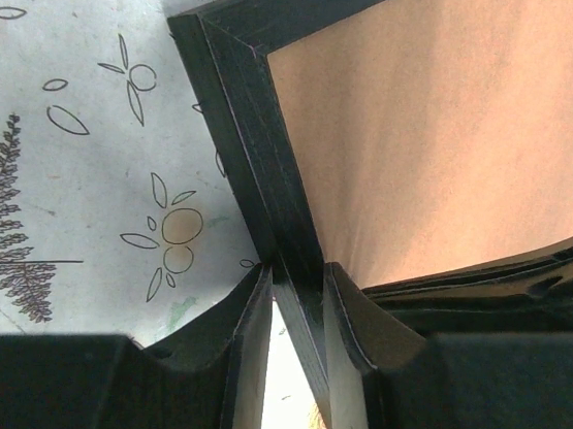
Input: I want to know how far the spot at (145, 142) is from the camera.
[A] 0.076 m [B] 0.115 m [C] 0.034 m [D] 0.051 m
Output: B
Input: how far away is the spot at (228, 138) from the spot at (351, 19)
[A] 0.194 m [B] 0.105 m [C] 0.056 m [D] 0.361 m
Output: C
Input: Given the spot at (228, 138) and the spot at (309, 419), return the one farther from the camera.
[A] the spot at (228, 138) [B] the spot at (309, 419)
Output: B
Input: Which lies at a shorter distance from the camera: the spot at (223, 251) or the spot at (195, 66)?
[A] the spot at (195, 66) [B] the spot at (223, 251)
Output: A
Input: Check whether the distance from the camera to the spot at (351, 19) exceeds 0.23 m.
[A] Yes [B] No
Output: B
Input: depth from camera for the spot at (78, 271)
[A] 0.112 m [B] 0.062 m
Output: A
